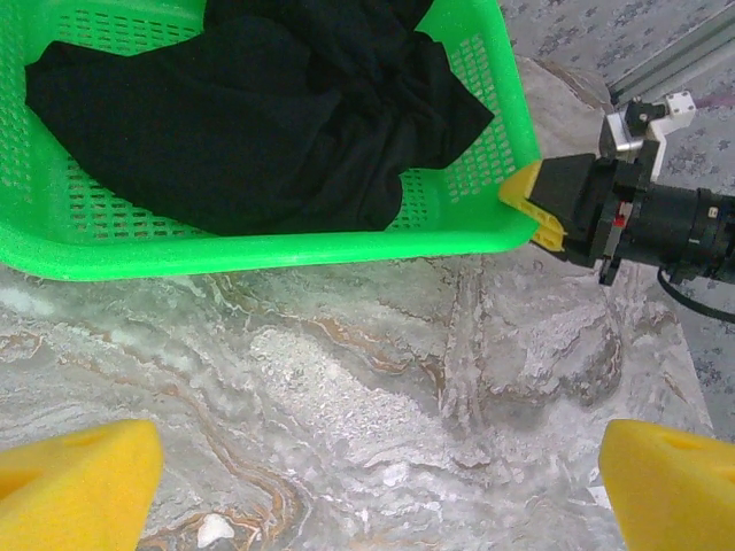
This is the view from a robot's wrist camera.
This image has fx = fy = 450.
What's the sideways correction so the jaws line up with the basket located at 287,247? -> 4.9 centimetres to the left.
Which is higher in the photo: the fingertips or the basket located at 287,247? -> The basket located at 287,247.
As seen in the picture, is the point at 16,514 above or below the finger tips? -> Below.
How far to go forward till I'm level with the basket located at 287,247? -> 15.6 centimetres.
